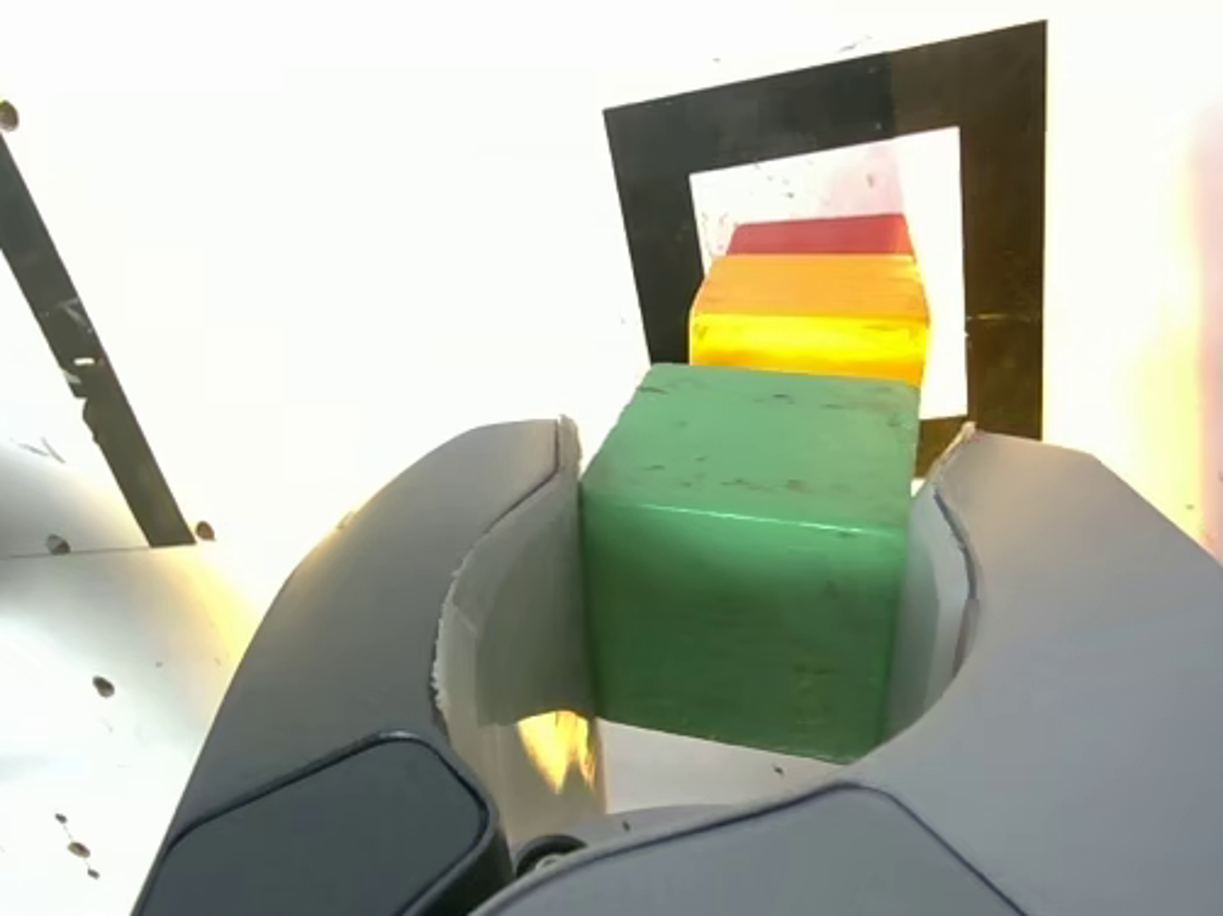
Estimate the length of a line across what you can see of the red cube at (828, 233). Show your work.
Real span ≈ 4.1 cm
Opposite edges: (732, 233), (907, 233)
Span in the image = 907 - 732 = 175 px
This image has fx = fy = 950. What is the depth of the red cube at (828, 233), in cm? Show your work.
Depth = focal length · real span / span in the image = 950 · 4.1 / 175 = 22.3 cm
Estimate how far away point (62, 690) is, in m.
0.39
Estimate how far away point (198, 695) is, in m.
0.37
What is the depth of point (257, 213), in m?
0.26
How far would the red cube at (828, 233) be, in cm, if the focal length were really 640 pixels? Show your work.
Depth = focal length · real span / span in the image = 640 · 4.1 / 175 = 15.0 cm
